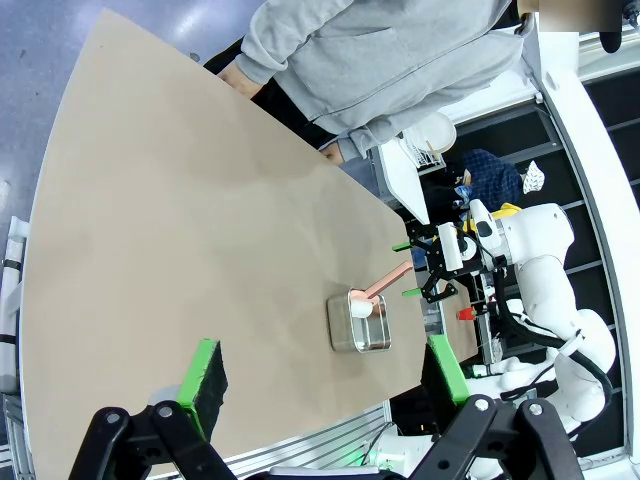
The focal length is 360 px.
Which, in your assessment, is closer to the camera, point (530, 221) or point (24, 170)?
point (530, 221)

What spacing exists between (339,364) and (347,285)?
0.184 meters

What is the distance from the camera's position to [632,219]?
311.6cm

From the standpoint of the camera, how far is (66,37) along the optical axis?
1.053 meters

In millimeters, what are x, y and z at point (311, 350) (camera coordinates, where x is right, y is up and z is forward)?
(-13, -180, 604)

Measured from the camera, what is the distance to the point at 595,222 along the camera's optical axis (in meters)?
3.527

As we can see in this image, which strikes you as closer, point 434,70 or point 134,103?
point 134,103

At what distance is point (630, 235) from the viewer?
3108 mm

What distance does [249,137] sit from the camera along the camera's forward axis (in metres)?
0.613

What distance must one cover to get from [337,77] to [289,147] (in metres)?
0.175

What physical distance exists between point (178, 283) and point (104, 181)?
0.484 feet

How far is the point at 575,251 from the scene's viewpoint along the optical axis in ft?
12.287

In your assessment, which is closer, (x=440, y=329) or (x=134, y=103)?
(x=134, y=103)

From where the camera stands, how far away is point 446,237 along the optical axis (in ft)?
1.877

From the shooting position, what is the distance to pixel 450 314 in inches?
84.89

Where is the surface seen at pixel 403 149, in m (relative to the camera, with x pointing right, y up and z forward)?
(0.420, 0.478, 1.737)

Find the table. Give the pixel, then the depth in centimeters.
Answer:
(181, 221), 43.7 centimeters

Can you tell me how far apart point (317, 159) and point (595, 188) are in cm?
424.2
